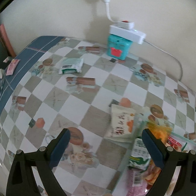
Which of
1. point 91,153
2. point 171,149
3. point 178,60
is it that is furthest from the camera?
point 178,60

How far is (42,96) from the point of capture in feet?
0.831

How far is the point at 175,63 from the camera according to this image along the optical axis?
0.261 metres

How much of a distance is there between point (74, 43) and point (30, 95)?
288 millimetres

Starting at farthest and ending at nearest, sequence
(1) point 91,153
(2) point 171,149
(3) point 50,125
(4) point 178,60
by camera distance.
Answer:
(4) point 178,60
(3) point 50,125
(1) point 91,153
(2) point 171,149

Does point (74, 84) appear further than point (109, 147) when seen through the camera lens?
Yes

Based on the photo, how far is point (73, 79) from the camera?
11.03 inches

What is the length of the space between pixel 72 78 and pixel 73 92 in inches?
2.04

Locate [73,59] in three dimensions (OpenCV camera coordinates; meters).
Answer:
(-0.084, -0.129, 0.285)

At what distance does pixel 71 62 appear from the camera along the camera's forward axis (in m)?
0.277

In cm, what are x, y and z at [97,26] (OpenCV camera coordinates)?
(-1.0, -30.4, 30.6)

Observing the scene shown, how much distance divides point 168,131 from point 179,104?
7.24 inches

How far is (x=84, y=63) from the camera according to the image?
31.2 centimetres

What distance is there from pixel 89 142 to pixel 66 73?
0.221 metres

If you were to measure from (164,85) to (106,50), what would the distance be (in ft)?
0.892

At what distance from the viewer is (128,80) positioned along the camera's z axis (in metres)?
0.283

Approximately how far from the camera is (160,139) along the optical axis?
145mm

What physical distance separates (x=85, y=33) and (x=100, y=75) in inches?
10.01

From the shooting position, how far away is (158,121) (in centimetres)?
22.4

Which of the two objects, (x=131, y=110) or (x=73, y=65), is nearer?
(x=131, y=110)

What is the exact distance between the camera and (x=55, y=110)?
0.771ft

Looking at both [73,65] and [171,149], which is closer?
[171,149]

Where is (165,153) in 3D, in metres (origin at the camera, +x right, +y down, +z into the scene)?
(0.057, 0.047, 0.054)
